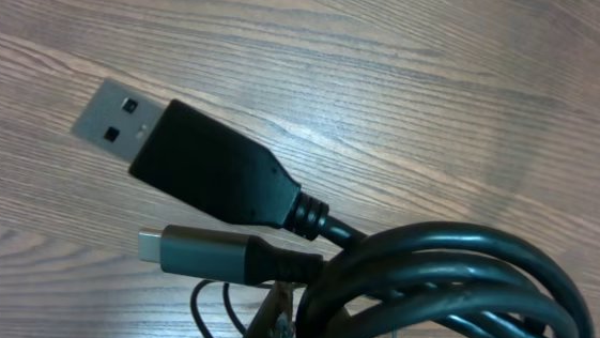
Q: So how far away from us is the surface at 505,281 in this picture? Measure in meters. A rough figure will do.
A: The depth is 0.07 m.
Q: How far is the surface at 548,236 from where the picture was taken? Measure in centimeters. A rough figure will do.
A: Close to 40 cm.
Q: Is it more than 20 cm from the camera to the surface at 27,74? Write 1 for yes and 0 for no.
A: 1
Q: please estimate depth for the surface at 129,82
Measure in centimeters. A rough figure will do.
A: Roughly 32 cm.
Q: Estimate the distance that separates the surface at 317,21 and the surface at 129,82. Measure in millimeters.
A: It's about 187 mm.
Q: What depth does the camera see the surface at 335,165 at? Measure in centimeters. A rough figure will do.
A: Maybe 36 cm.
